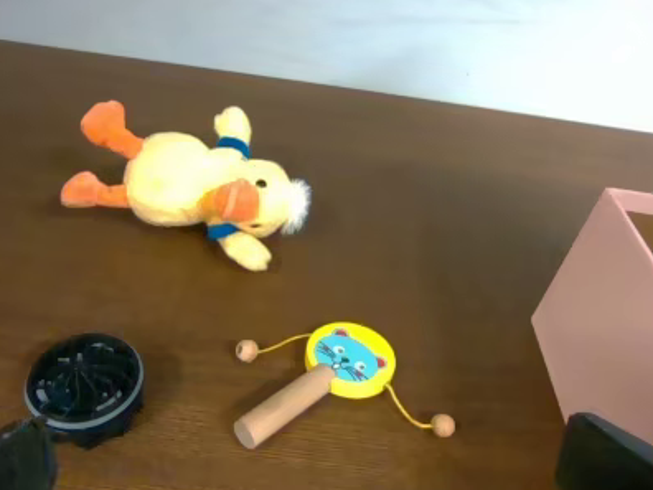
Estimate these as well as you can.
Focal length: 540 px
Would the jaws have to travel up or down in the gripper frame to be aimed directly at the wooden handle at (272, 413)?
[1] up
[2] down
[2]
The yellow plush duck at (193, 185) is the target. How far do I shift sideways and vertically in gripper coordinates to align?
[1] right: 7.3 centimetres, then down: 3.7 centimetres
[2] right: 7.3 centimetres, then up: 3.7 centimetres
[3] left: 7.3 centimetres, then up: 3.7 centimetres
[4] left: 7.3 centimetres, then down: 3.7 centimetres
[4]
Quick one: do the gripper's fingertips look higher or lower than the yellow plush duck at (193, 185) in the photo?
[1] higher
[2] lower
[2]
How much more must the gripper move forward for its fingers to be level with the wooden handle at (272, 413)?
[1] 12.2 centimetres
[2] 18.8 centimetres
[1]
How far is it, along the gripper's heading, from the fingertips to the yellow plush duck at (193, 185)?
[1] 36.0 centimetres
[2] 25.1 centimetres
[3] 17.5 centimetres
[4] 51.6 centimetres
[2]
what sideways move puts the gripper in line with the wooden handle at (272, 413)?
Left: 1.7 centimetres.
